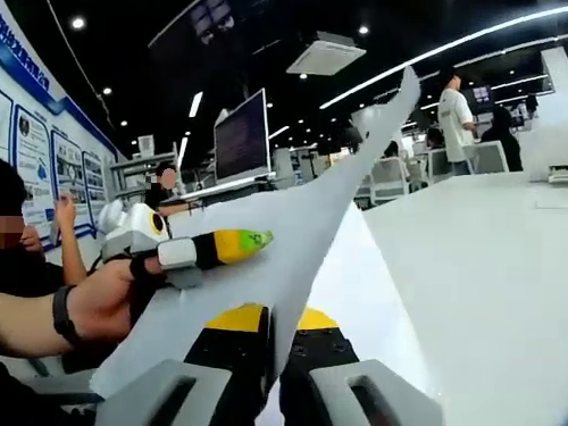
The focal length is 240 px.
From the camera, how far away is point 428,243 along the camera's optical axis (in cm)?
29.6

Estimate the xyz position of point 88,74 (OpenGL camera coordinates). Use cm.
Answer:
(-265.2, 184.7, -200.6)

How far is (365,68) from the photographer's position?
3.74 m

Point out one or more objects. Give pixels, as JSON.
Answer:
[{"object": "papers", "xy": [298, 222]}, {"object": "bench", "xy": [497, 272]}]

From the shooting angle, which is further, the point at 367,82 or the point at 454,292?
the point at 367,82

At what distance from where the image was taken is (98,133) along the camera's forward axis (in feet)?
10.00

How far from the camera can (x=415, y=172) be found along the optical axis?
2.81m

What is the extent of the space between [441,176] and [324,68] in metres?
2.31

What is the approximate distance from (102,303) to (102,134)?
183.33 inches

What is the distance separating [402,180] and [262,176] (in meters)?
2.38

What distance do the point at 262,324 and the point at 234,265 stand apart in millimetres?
129

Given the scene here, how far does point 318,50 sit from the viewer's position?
257.0 centimetres

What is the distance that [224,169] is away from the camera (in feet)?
2.63

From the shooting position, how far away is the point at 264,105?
23.56 inches

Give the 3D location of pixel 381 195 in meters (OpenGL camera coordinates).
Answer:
(1.154, 0.188, -2.675)

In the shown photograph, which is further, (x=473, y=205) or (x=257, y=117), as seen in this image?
(x=257, y=117)

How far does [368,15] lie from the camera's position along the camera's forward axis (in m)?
2.20

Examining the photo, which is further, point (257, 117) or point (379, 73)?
point (379, 73)
